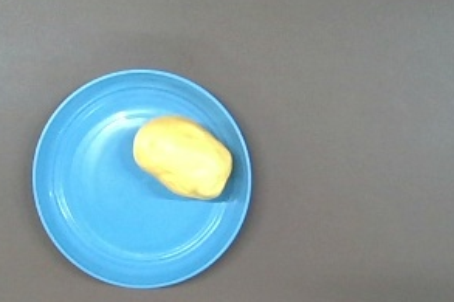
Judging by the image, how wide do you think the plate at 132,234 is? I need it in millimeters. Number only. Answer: 200
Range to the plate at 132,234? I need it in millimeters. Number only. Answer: 571
